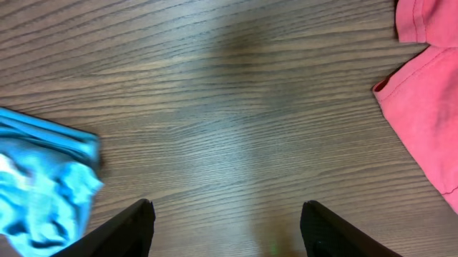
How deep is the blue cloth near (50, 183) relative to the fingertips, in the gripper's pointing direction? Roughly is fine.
Approx. 0.14m.
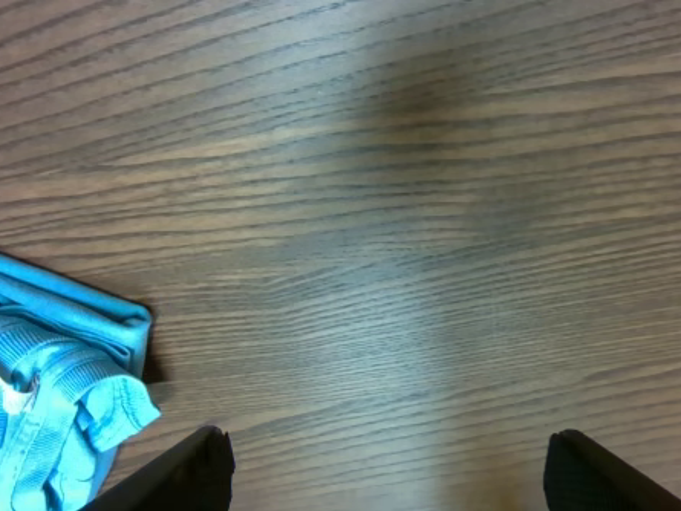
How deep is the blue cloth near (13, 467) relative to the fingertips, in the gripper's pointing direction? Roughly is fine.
Approx. 0.12m.
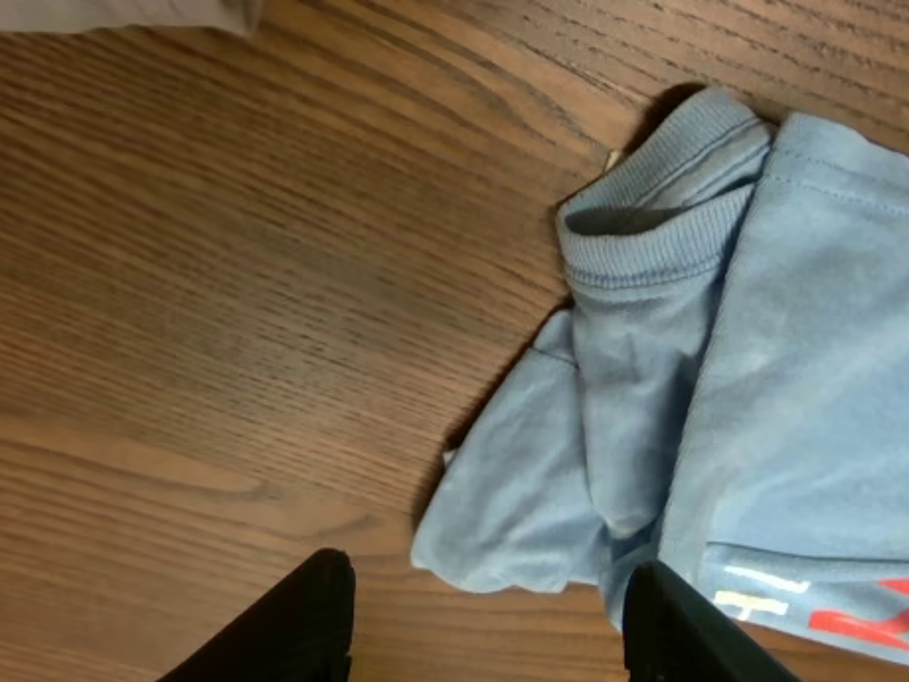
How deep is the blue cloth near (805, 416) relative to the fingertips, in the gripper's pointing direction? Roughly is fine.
Approx. 0.10m.
